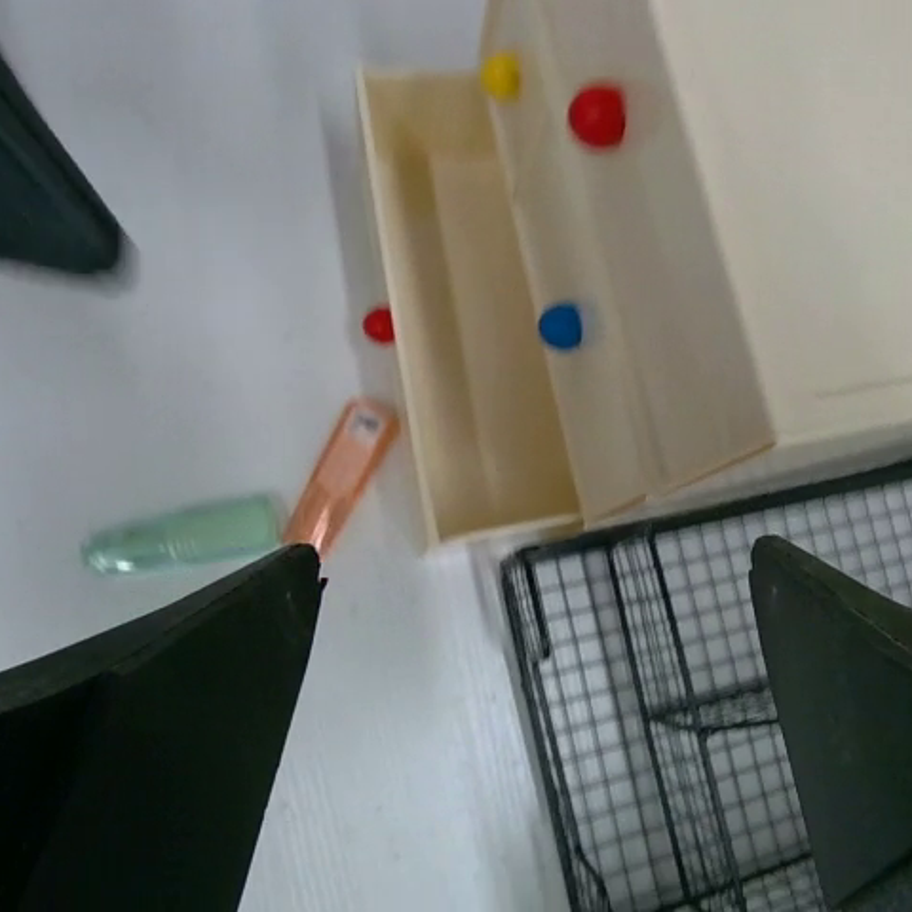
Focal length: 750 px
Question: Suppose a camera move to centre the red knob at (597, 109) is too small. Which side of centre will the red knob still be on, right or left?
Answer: Right

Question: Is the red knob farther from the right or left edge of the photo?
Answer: Left

